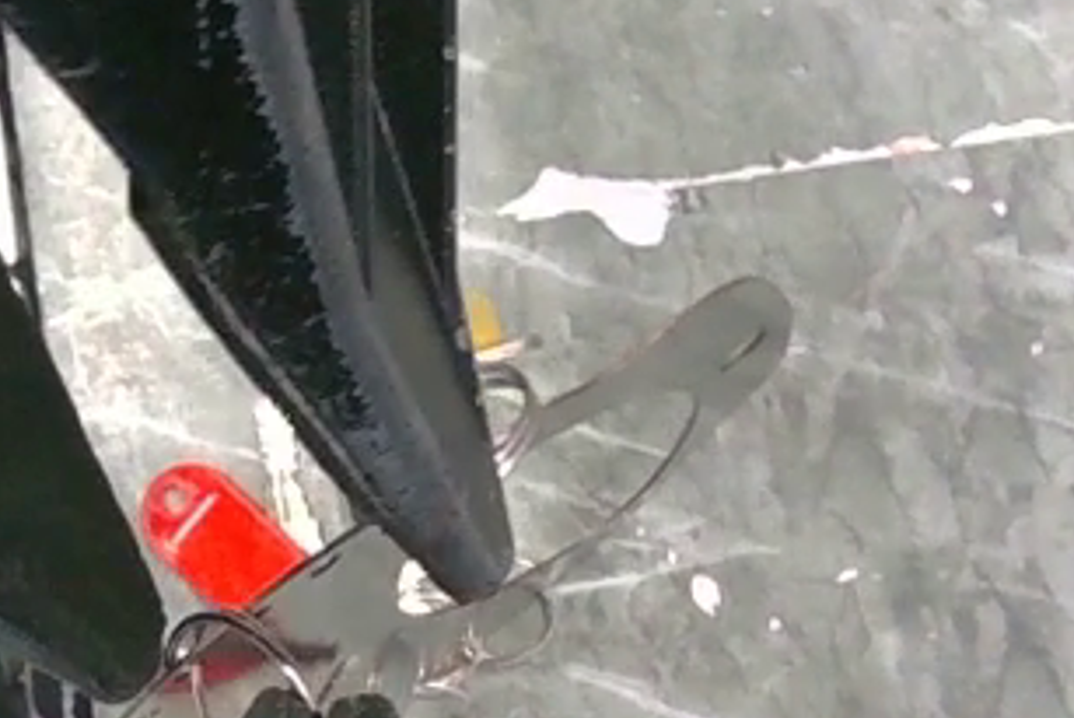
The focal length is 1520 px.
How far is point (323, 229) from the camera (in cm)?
10.1
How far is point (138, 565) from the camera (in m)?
0.151
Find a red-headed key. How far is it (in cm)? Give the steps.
Position in the image: (222, 541)
Edge pixels: (156, 477), (267, 588)
Size in pixels = sqrt((267 - 156)^2 + (588 - 477)^2) = 157 px
Real size: about 3.4 cm
Distance = focal length * real size / size in pixels = 1520 * 3.4 / 157 = 32.9 cm
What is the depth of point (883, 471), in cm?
30.8
